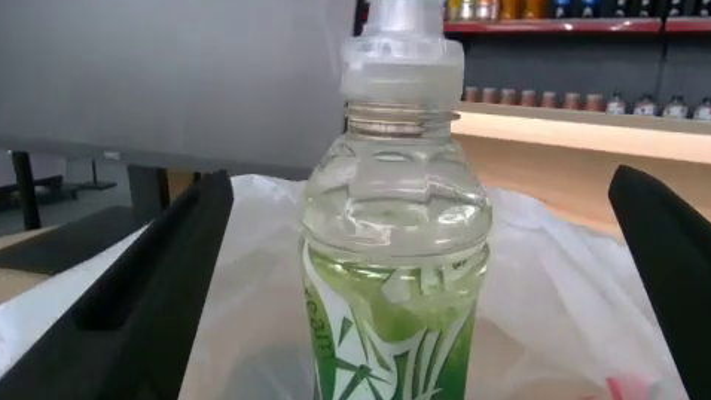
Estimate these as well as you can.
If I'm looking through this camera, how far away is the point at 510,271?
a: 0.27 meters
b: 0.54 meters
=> a
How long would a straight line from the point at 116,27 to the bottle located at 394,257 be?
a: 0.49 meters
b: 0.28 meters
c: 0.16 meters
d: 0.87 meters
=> a
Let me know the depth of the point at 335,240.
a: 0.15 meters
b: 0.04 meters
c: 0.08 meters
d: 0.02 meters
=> a
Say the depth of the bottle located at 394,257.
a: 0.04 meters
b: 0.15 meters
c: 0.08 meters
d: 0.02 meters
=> b
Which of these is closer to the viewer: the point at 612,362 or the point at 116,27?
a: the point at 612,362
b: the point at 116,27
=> a
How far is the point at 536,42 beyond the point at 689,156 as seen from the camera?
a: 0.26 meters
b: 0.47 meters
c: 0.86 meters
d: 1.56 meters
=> d
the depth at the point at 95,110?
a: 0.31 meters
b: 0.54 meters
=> b
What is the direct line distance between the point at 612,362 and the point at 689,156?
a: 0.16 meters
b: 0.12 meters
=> a
